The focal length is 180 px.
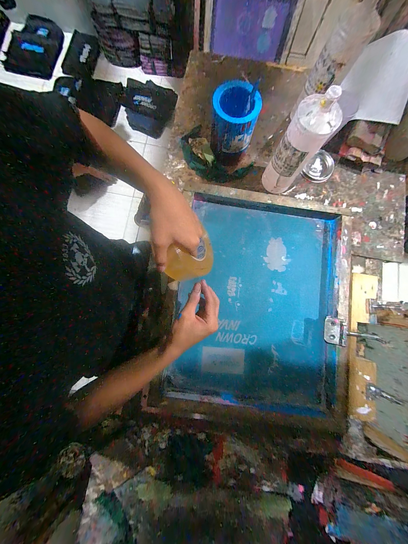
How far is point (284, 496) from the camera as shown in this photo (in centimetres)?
40.0

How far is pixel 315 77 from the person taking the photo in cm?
44.4

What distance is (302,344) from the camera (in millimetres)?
467

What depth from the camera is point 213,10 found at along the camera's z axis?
3.013 feet

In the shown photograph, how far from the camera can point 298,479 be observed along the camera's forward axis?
41.6 centimetres

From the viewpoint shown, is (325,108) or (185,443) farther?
(185,443)

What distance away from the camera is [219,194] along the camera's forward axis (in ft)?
1.558

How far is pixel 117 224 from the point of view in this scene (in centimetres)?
112.1

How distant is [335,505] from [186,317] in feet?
1.676

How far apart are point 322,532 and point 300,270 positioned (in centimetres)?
61.5

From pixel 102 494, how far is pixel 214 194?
2.463 feet

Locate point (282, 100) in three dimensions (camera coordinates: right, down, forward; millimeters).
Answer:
(250, -544, 570)

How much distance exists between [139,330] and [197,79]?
2.529ft

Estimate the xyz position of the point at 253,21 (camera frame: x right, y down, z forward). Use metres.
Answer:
(0.255, -1.277, 0.916)

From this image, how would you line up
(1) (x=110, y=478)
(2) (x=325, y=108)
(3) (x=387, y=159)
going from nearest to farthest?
1. (2) (x=325, y=108)
2. (1) (x=110, y=478)
3. (3) (x=387, y=159)

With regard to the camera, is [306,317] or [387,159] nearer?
[306,317]

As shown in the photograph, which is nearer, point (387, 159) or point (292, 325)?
point (292, 325)

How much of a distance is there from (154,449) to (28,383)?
0.306 m

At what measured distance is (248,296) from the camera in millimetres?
478

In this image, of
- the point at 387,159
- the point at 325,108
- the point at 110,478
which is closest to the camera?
the point at 325,108

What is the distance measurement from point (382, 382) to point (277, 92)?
0.923 metres

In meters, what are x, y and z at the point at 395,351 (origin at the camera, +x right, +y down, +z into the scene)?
(0.520, 0.215, 0.488)

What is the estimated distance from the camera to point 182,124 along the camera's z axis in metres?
0.550
